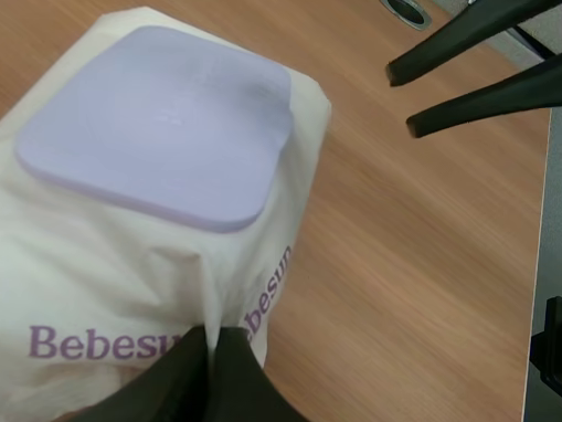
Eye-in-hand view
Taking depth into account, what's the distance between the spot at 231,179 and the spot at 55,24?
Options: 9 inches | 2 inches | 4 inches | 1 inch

9 inches

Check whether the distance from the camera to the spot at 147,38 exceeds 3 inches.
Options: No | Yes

Yes

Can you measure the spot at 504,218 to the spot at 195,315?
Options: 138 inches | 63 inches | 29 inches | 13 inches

13 inches

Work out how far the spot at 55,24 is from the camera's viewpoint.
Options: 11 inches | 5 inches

11 inches

